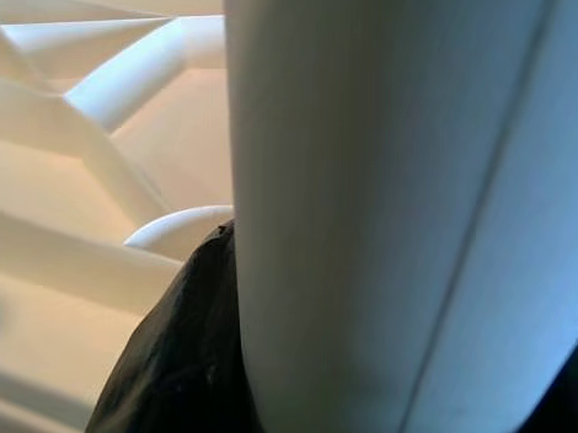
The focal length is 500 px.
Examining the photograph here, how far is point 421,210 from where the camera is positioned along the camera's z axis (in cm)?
5.2

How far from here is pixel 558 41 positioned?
43mm

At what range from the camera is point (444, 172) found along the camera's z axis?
50 millimetres

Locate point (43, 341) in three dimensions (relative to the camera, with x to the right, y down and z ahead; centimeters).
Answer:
(-6.6, 3.3, 14.1)

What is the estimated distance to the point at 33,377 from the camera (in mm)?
132

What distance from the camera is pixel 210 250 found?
73mm

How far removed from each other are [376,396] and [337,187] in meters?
0.02

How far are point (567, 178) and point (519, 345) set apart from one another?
0.02 m

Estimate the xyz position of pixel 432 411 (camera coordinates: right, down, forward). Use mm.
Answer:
(16, 21, 55)

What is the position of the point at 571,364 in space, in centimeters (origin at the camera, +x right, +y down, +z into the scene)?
(3.2, 1.7, 5.6)

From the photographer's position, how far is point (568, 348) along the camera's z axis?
2.21 inches

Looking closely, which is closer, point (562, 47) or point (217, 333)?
point (562, 47)

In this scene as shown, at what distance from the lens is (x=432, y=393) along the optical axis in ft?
0.18

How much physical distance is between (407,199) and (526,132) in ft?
0.04

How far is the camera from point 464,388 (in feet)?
0.17

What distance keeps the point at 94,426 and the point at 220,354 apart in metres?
0.02

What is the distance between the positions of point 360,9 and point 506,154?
2.0 cm

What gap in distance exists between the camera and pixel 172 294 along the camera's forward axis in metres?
0.07

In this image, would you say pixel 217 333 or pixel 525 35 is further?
pixel 217 333
